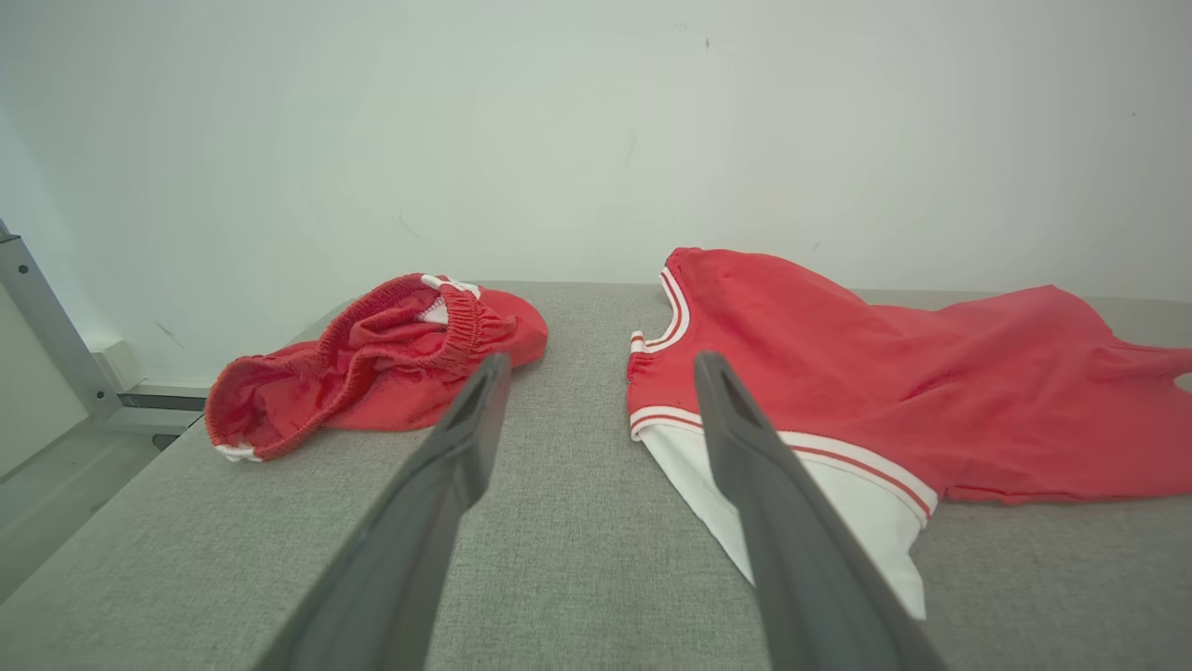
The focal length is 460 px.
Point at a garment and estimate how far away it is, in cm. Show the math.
Location: (374, 378)
Endpoints: (220, 451), (518, 297)
Size in the image = √((518 − 220)² + (451 − 297)²) = 335 px
Physical size ≈ 21.6 cm
Distance = focal length × physical size ÷ size in the image = 460 × 21.6 ÷ 335 = 29.7 cm
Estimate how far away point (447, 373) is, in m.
0.272
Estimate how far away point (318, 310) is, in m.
0.717
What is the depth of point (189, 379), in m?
0.797
